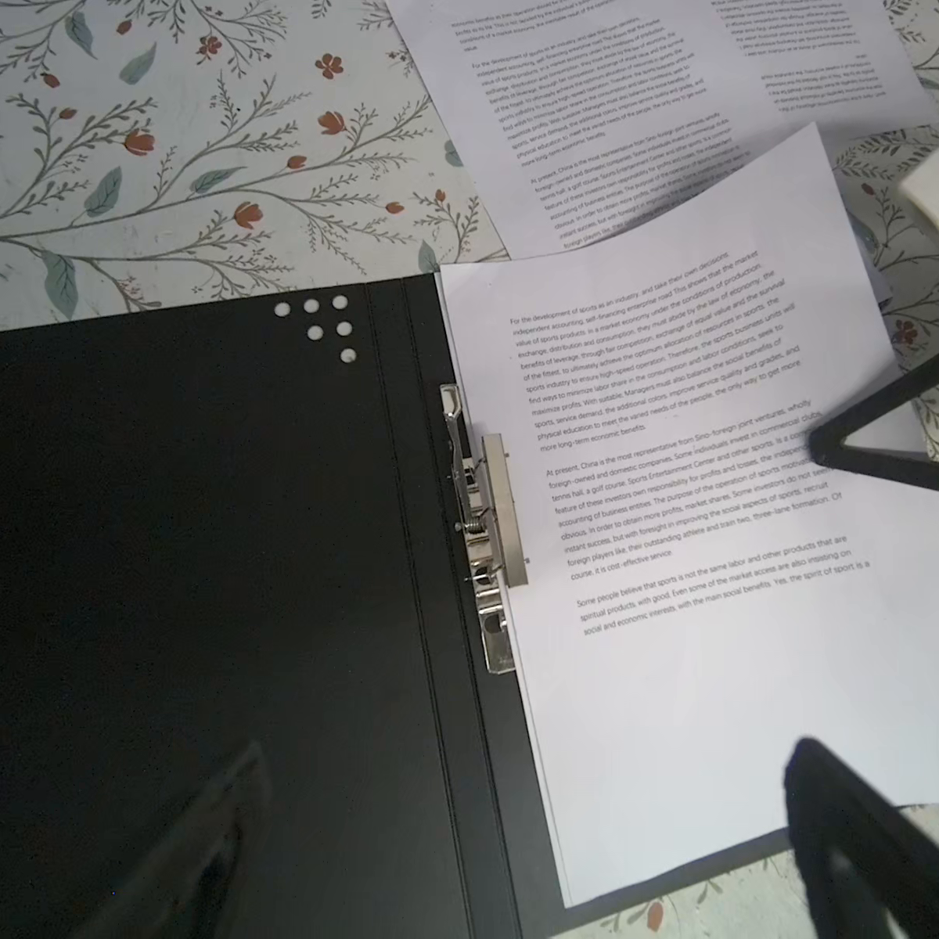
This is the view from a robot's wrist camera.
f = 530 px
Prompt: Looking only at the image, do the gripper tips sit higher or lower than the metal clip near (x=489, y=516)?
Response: lower

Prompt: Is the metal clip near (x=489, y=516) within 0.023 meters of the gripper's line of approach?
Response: no

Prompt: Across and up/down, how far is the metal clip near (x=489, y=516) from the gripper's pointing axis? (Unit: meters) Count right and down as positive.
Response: -0.014, 0.045

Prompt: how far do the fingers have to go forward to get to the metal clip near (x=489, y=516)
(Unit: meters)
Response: 0.157

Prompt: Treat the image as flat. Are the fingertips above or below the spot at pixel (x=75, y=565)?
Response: below

